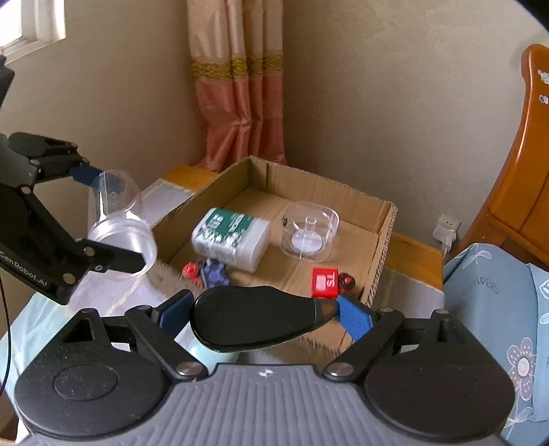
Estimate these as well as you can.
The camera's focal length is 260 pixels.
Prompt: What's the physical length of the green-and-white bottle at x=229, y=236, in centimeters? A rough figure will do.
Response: 9

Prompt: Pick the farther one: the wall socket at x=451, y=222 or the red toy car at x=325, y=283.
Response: wall socket

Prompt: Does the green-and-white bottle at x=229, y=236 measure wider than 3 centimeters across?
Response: yes

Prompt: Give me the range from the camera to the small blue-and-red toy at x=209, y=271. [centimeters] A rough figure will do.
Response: 30

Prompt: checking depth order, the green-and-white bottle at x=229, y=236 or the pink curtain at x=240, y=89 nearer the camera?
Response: green-and-white bottle

